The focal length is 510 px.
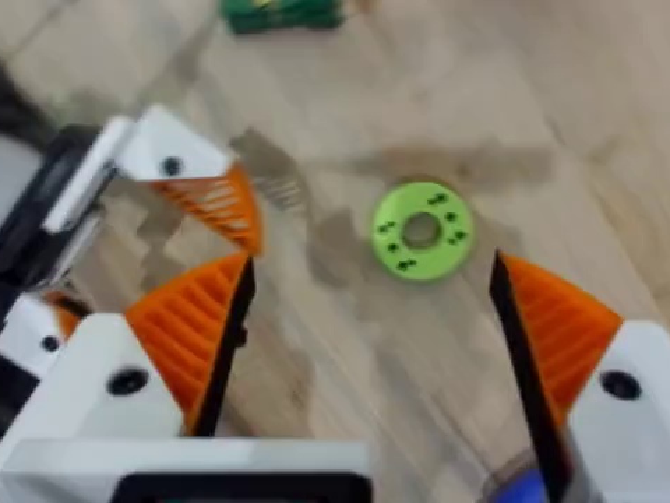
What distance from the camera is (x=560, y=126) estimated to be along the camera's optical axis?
44.7cm

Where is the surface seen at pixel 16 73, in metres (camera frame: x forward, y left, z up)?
(0.486, 0.293, 0.164)

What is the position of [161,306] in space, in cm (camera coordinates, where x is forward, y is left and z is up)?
(15.1, 5.0, -1.6)

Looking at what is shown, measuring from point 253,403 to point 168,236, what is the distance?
190mm

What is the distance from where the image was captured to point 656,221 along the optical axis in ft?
1.499

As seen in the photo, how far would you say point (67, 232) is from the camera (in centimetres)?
32.0

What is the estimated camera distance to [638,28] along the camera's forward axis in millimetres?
423

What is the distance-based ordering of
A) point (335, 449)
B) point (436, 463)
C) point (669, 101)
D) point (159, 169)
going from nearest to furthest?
point (335, 449), point (159, 169), point (669, 101), point (436, 463)

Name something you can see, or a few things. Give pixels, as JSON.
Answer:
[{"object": "lime-green ring", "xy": [419, 231]}]

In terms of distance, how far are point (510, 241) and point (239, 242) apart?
27.4 cm

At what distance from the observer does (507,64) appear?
17.33 inches

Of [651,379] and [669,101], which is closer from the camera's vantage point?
[651,379]

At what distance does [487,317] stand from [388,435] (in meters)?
0.161

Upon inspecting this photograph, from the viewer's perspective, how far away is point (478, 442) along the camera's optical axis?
0.523 m

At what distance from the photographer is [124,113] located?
48.4 cm

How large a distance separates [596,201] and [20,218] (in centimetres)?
44.7

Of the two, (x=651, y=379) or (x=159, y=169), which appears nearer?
(x=651, y=379)

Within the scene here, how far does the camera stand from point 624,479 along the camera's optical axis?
93 mm
